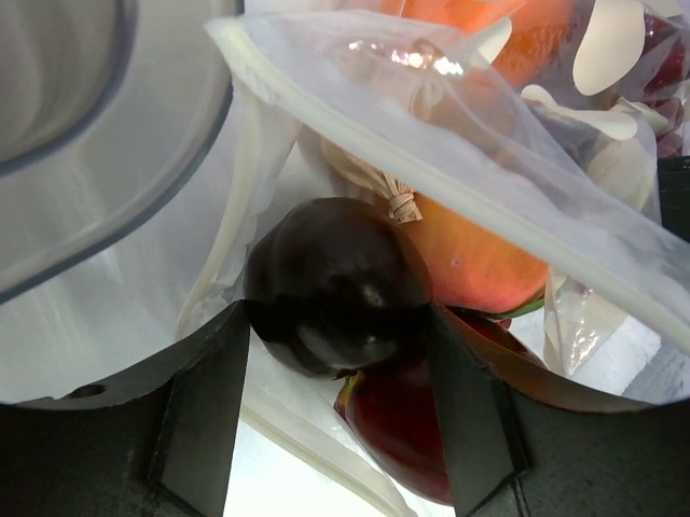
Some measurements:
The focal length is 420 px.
Is the dark round fruit seen at (334, 275)'s width bigger than 100mm? True or false?

False.

